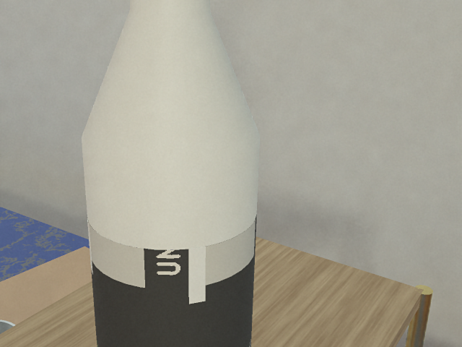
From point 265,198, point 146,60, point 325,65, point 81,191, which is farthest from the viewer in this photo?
point 81,191

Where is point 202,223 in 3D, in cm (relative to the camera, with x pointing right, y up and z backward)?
(-1.1, -2.0, -21.4)

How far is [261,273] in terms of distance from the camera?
0.487m

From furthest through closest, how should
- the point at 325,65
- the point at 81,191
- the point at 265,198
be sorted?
the point at 81,191 > the point at 265,198 > the point at 325,65

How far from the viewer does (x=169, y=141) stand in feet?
0.663

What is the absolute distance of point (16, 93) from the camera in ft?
4.221

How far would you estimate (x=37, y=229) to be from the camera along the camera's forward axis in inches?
41.56

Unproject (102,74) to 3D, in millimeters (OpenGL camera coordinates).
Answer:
(-263, 203, -1121)

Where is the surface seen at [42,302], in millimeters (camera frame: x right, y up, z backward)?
(-284, -195, -829)

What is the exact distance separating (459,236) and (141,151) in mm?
732

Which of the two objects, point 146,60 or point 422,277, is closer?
point 146,60

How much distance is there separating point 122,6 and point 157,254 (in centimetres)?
91.4

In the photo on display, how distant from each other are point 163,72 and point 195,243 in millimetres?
67

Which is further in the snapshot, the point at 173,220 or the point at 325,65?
the point at 325,65

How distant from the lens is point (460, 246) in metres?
0.825

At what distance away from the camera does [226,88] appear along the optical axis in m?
0.215

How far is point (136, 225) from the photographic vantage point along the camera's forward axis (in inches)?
8.36

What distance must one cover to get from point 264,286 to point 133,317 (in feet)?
0.824

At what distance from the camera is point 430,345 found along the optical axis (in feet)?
2.953

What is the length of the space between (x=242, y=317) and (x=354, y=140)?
25.99 inches

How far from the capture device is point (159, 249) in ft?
0.703

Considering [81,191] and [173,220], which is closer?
[173,220]
